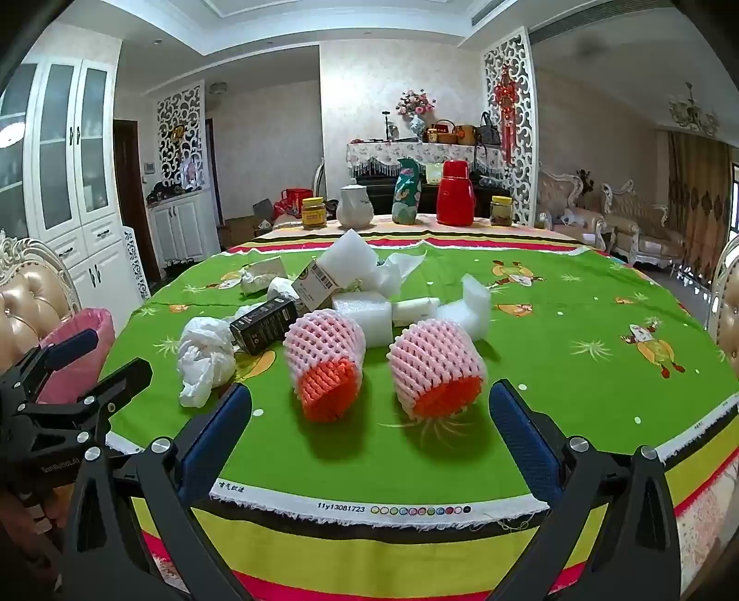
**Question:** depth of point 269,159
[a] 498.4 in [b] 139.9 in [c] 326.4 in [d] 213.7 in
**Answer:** [b]

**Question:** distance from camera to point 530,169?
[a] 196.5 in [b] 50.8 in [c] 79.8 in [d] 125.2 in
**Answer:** [c]

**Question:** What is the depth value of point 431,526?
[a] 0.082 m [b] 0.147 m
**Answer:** [b]

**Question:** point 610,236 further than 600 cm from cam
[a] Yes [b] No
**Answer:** [b]

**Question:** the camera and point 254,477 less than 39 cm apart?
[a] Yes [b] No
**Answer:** [a]

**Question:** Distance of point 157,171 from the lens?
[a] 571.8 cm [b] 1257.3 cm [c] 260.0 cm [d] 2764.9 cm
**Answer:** [c]

